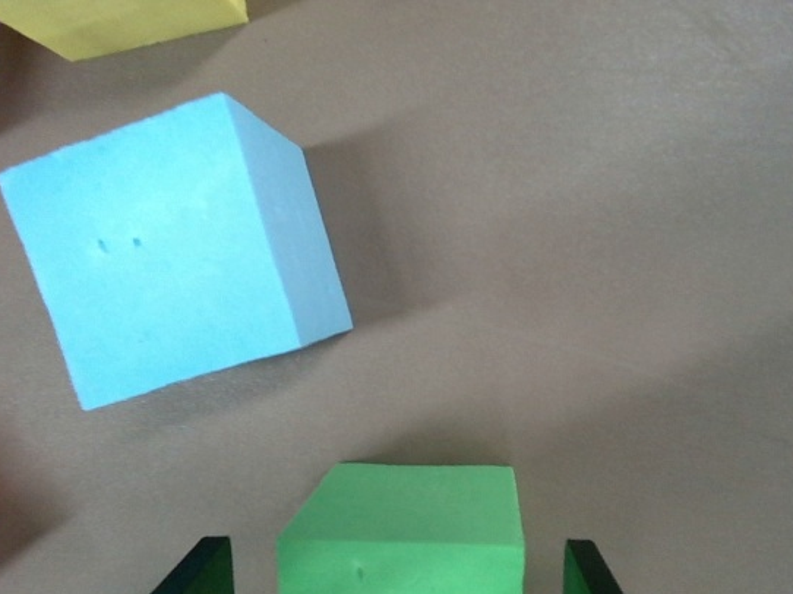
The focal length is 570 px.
### To separate the yellow block seen at (79, 29) from the gripper, is it good advice to move the yellow block seen at (79, 29) toward the camera image's left?
Yes.

### An arrow in the image starts at the yellow block seen at (79, 29) and ends at the green block seen at (401, 556). Ignoring vertical movement, which way does it point, left or right?
Right.

### From the camera's view, which way should the blue block seen at (173, 234) be slid if it is meant to get closer to the green block seen at (401, 556) sideways: right or left?
Right.

